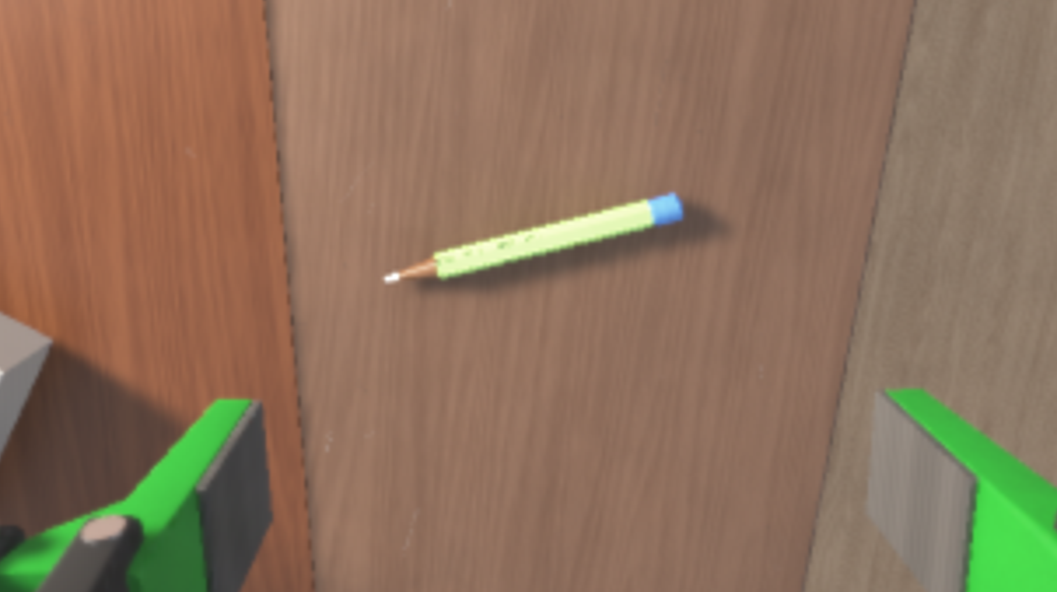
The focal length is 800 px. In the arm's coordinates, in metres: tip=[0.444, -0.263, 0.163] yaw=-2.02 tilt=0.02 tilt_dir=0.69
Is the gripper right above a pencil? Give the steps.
Pencil: pixel (547, 239)
Spot straight below the gripper: (540, 269)
Error right in the picture ≈ 0.002 m
Error up in the picture ≈ 0.010 m
Picture right, in the arm's axes = (cos(yaw), sin(yaw)) = (cos(-2.02), sin(-2.02)) = (-0.434, -0.901)
Picture up, in the arm's axes = (-sin(yaw), cos(yaw)) = (0.901, -0.434)
Move = error right * picture right + error up * picture up = 0.002 * (-0.434, -0.901) + 0.010 * (0.901, -0.434) = (0.008, -0.006) m
Target = tip + move = (0.444, -0.263) + (0.008, -0.006) = (0.452, -0.269) m
Length of the move = sqrt(0.008^2 + (-0.006)^2) = 0.010 m
Lined up (within 0.02 m)? 0.010 < 0.02, so yes
